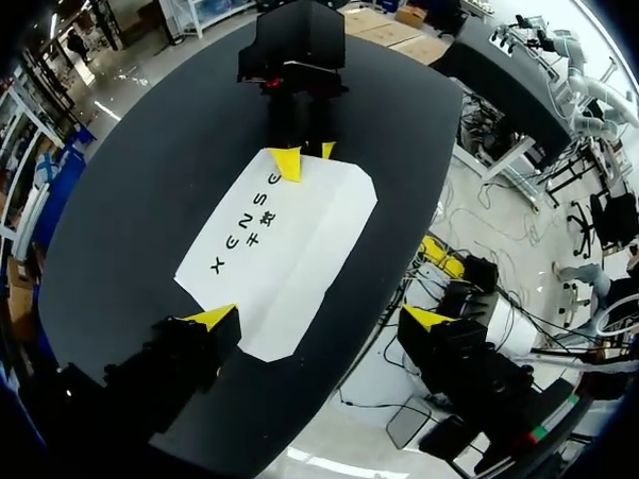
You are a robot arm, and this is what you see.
<question>closest to cam between the spot at pixel <476, 227> and the spot at pixel <272, 175>?</question>
<answer>the spot at pixel <272, 175></answer>
<question>closest to cam between the spot at pixel <348, 400> and the spot at pixel <144, 175>?</question>
<answer>the spot at pixel <144, 175></answer>
<question>closest to cam between the spot at pixel <246, 242> and the spot at pixel <149, 274>?</question>
<answer>the spot at pixel <246, 242></answer>
<question>How far do you reckon the spot at pixel <246, 242> is from the spot at pixel <272, 175>, in cm?</question>
<answer>7.7 cm</answer>
